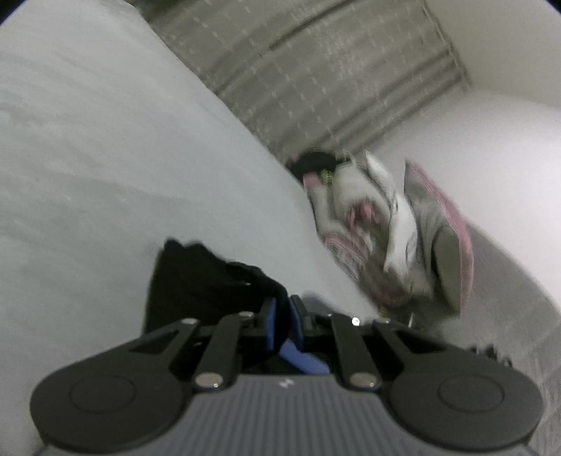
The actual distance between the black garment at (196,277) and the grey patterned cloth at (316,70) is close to 2.3m.
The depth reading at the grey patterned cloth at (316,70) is 1.9m.
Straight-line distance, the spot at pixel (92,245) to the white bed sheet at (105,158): 0.1m.
